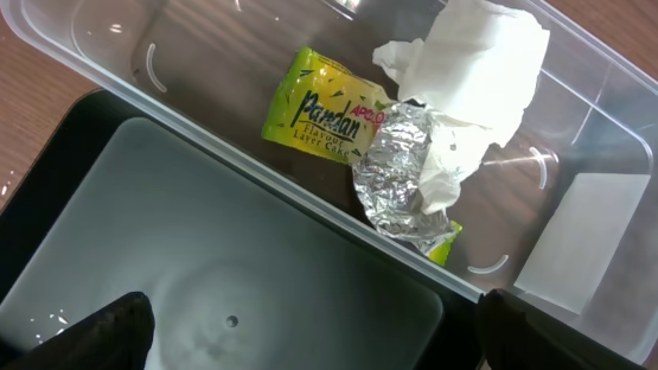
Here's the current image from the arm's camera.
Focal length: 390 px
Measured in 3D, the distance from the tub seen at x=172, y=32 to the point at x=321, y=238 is 16 centimeters.
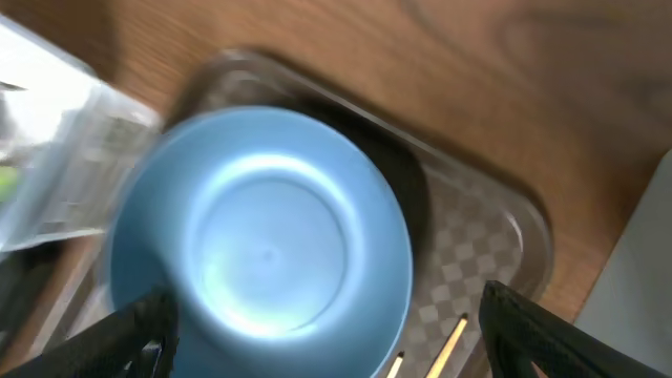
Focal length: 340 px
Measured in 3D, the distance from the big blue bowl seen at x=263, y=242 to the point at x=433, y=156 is 14 centimeters.
